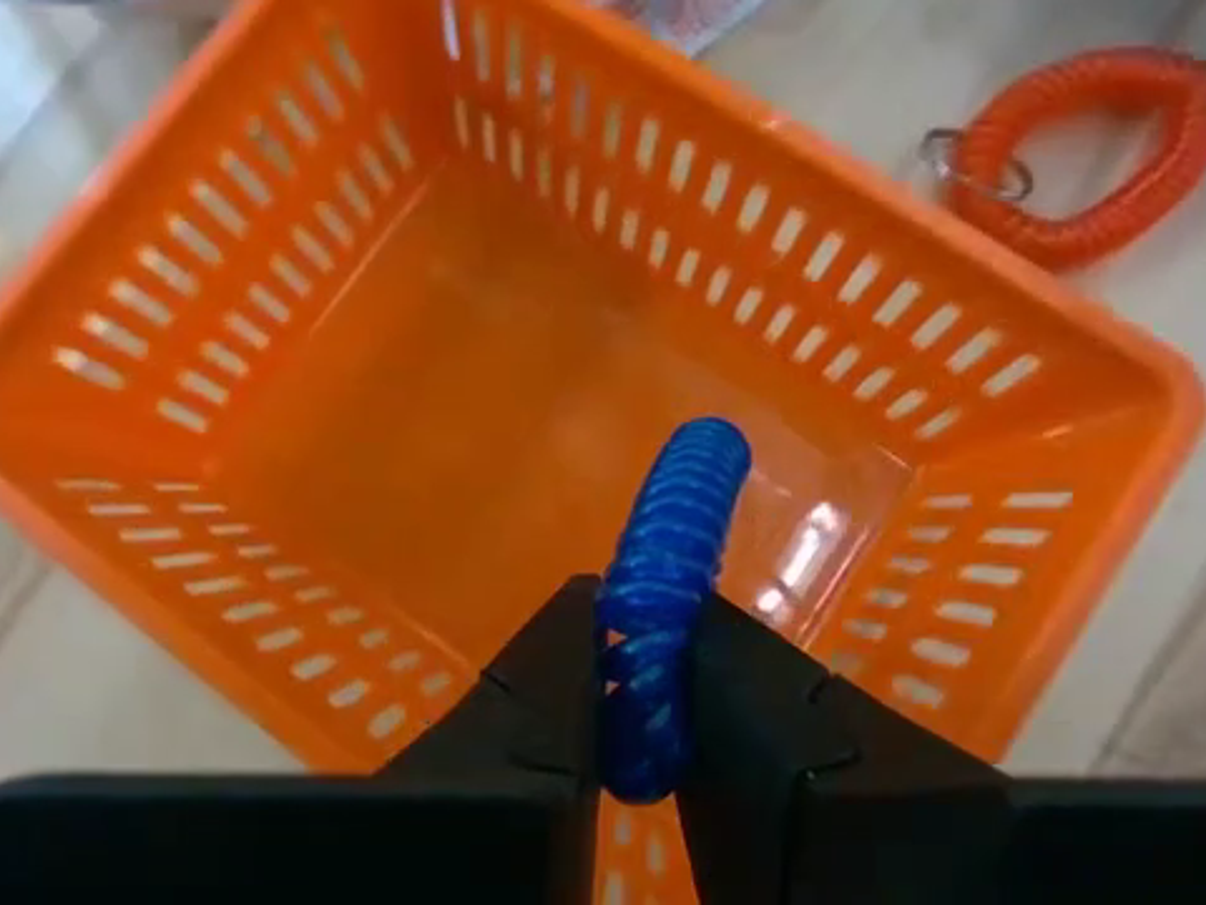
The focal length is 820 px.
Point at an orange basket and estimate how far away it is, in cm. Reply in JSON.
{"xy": [453, 247], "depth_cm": 17.4}
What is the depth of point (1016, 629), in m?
0.108
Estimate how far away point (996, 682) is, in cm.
10.5
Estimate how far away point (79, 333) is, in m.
0.128
